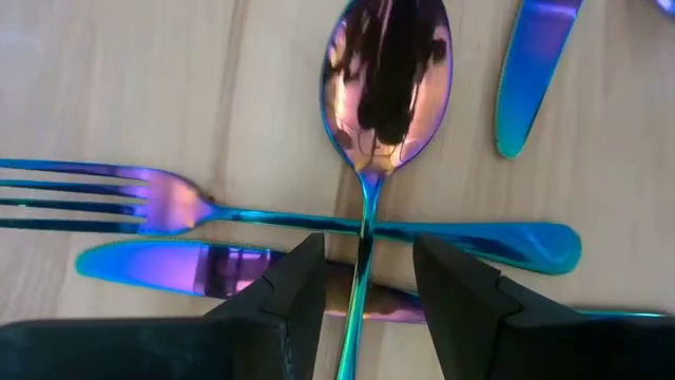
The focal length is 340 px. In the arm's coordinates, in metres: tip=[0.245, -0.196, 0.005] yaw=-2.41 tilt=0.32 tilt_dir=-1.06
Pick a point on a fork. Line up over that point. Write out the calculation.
Fork: pixel (170, 206)
Spot straight below the gripper: (365, 245)
Error right in the picture ≈ -0.072 m
Error up in the picture ≈ 0.015 m
Picture right, in the arm's axes = (cos(yaw), sin(yaw)) = (cos(-2.41), sin(-2.41)) = (-0.744, -0.668)
Picture up, in the arm's axes = (-sin(yaw), cos(yaw)) = (0.668, -0.744)
Move = error right × picture right + error up × picture up = -0.072 × (-0.744, -0.668) + 0.015 × (0.668, -0.744) = (0.064, 0.037) m
Goal = tip + move = (0.245, -0.196) + (0.064, 0.037) = (0.309, -0.159) m
Length of the move = √(0.064² + 0.037²) = 0.074 m
Lined up before the move (within 0.02 m)? 0.074 ≥ 0.02, so no
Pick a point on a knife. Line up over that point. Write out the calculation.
Knife: pixel (546, 16)
Spot straight below the gripper: (365, 245)
Error right in the picture ≈ 0.068 m
Error up in the picture ≈ 0.083 m
Picture right, in the arm's axes = (cos(yaw), sin(yaw)) = (cos(-2.41), sin(-2.41)) = (-0.744, -0.668)
Picture up, in the arm's axes = (-sin(yaw), cos(yaw)) = (0.668, -0.744)
Move = error right × picture right + error up × picture up = 0.068 × (-0.744, -0.668) + 0.083 × (0.668, -0.744) = (0.005, -0.107) m
Goal = tip + move = (0.245, -0.196) + (0.005, -0.107) = (0.250, -0.303) m
Length of the move = √(0.005² + (-0.107)²) = 0.107 m
Lined up before the move (within 0.02 m)? 0.107 ≥ 0.02, so no
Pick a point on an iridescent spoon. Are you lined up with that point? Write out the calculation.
Iridescent spoon: pixel (387, 63)
Spot straight below the gripper: (365, 245)
Error right in the picture ≈ 0.007 m
Error up in the picture ≈ 0.062 m
Picture right, in the arm's axes = (cos(yaw), sin(yaw)) = (cos(-2.41), sin(-2.41)) = (-0.744, -0.668)
Picture up, in the arm's axes = (-sin(yaw), cos(yaw)) = (0.668, -0.744)
Move = error right × picture right + error up × picture up = 0.007 × (-0.744, -0.668) + 0.062 × (0.668, -0.744) = (0.036, -0.051) m
Goal = tip + move = (0.245, -0.196) + (0.036, -0.051) = (0.281, -0.247) m
Length of the move = √(0.036² + (-0.051)²) = 0.062 m
Lined up (within 0.02 m)? 0.062 ≥ 0.02, so no
